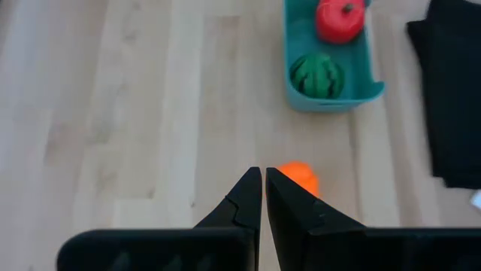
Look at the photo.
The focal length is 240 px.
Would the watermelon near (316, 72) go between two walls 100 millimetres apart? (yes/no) yes
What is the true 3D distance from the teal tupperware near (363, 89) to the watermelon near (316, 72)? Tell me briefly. Just about 72 millimetres.
